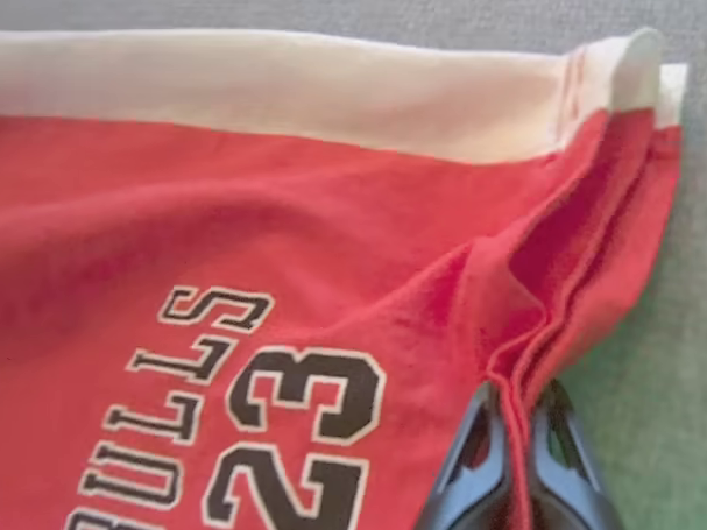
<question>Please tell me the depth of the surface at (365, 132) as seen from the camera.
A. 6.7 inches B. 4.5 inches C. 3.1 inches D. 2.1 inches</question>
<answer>A</answer>
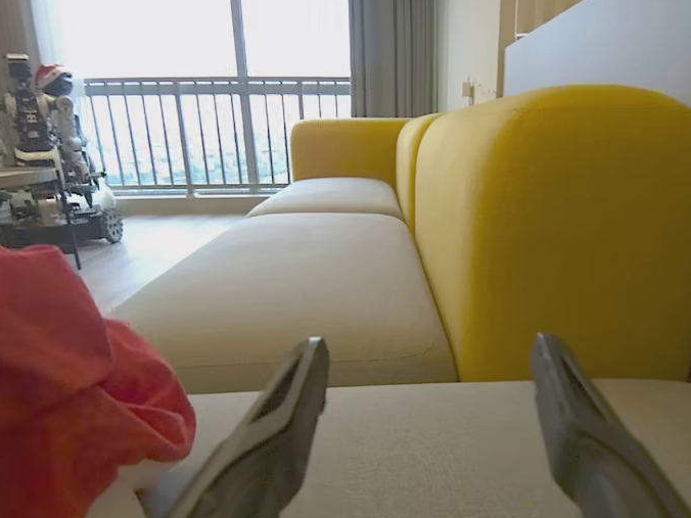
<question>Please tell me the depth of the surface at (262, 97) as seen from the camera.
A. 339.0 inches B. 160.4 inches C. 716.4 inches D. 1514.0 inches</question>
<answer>B</answer>
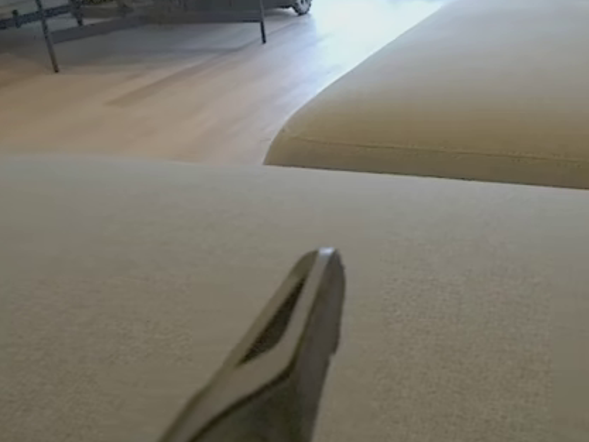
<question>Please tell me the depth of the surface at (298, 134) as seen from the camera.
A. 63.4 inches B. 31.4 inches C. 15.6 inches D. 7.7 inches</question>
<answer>B</answer>
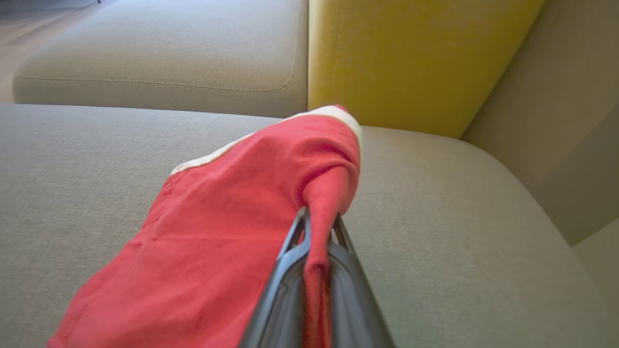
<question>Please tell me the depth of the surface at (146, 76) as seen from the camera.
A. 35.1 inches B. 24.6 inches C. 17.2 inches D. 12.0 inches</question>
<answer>C</answer>
